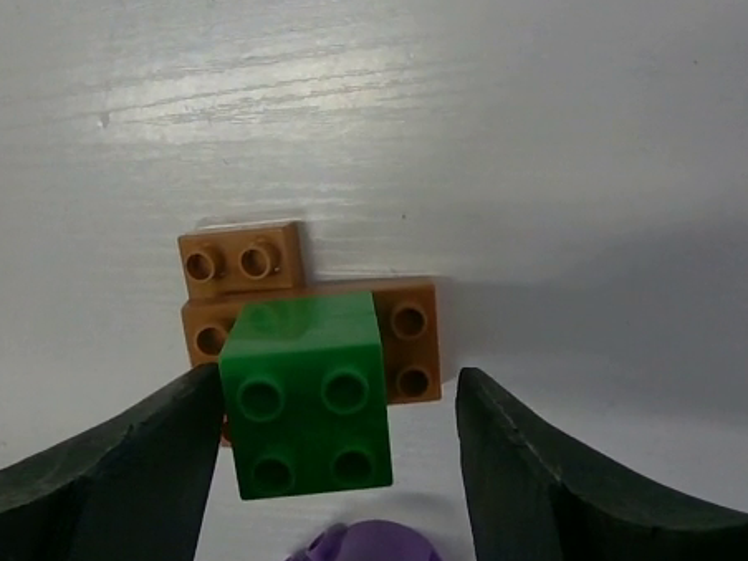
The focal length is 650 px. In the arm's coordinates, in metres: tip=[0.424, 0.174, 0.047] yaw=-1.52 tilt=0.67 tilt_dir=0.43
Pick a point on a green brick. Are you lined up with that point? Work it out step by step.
Green brick: at (302, 363)
Spot straight below the gripper: (337, 381)
Error right in the image ~ 0.002 m
Error up in the image ~ 0.013 m
Image right, in the arm's axes = (cos(yaw), sin(yaw)) = (cos(-1.52), sin(-1.52)) = (0.051, -0.999)
Image up, in the arm's axes = (-sin(yaw), cos(yaw)) = (0.999, 0.051)
Move = error right * image right + error up * image up = 0.002 * (0.051, -0.999) + 0.013 * (0.999, 0.051) = (0.013, -0.001) m
New position = tip + move = (0.424, 0.174) + (0.013, -0.001) = (0.437, 0.173) m
Length of the move = sqrt(0.013**2 + (-0.001)**2) = 0.013 m
Lined up (within 0.02 m)? 0.013 < 0.02, so yes
